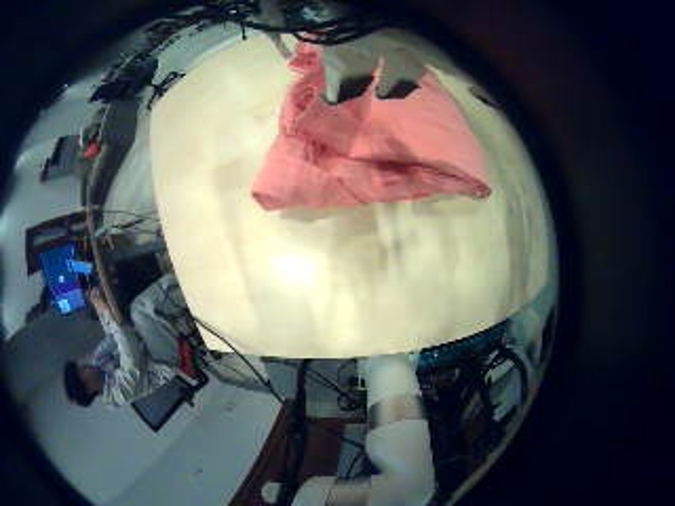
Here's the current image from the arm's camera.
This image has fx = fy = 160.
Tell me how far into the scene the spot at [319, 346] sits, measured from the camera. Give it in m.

~0.260m

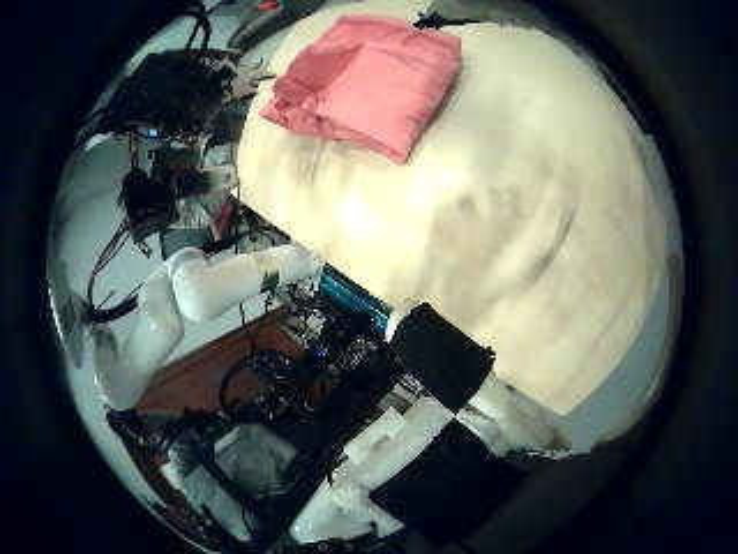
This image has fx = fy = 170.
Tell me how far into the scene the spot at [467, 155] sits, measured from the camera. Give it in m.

~0.185m

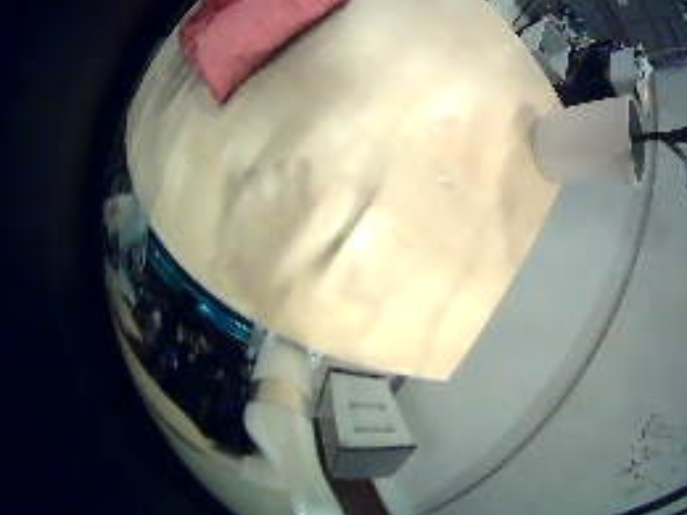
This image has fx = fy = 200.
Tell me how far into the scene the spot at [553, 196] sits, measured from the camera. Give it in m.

~0.256m

